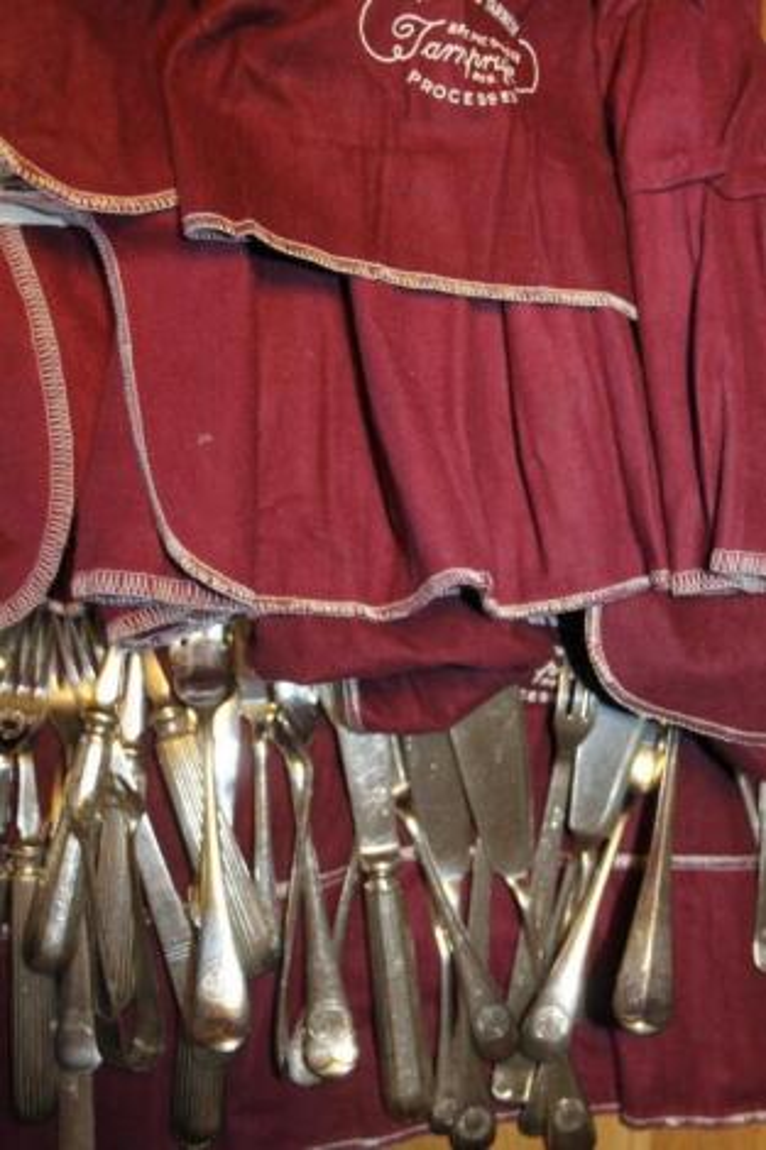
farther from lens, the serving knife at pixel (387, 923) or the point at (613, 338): The serving knife at pixel (387, 923).
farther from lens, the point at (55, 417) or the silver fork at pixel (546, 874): The silver fork at pixel (546, 874).
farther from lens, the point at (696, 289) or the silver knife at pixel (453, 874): The silver knife at pixel (453, 874).
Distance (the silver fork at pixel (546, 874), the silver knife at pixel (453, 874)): 3.8 cm.
